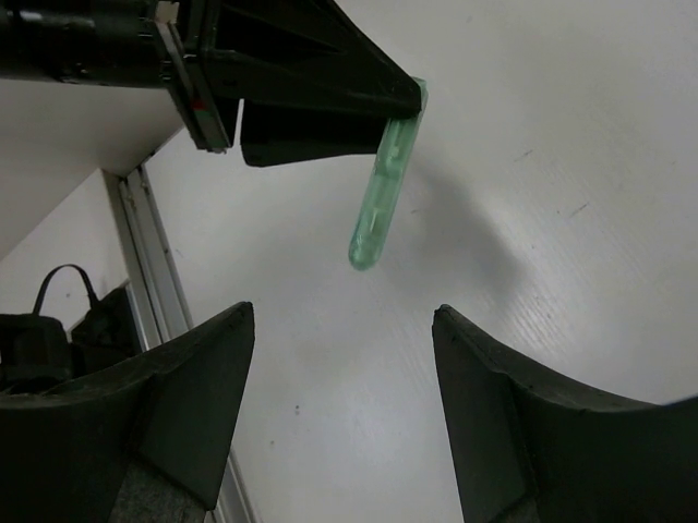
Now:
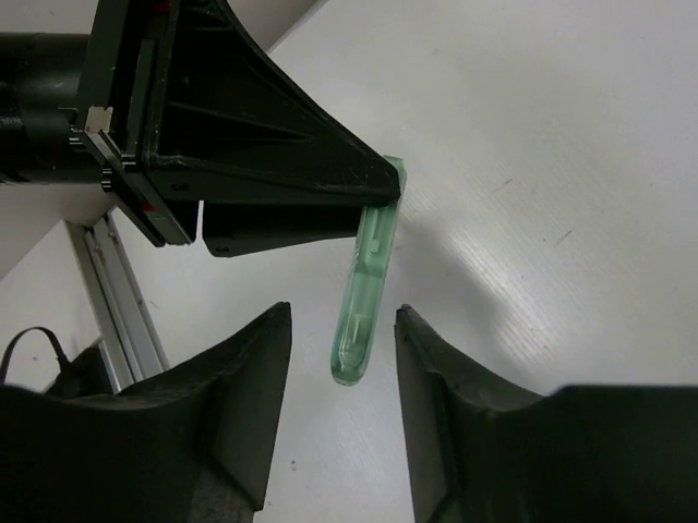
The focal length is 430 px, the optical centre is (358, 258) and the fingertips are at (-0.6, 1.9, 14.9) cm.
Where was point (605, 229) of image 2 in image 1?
[621, 205]
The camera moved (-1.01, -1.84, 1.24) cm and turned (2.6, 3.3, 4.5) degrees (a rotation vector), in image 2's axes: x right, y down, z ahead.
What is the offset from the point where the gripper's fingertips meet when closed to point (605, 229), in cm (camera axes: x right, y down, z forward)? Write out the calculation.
Same point in image 1: (621, 205)
Lens distortion: small
Without the rotation = (621, 205) rotated by (-2.6, -3.3, -4.5) degrees = (583, 207)
Parallax in x = 583 - 605 = -22 px
Pixels from centre = 583 - 358 = 225 px
Depth = (focal length × move right - pixels from centre × move ahead) / parallax = (430 × (-1.01) - 225 × 1.24) / (-22) = (-434.3 - 279) / (-22) = -713.3 / (-22) = 32.4 cm
Right of the camera ≈ 18.9 cm
Down from the camera ≈ -2.2 cm
From the fingertips = (right, down, depth) - fingertips = (18.9, -2.2, 32.4) - (-0.6, 1.9, 14.9) = (19.5, -4.1, 17.5) cm
Between the fingers? no
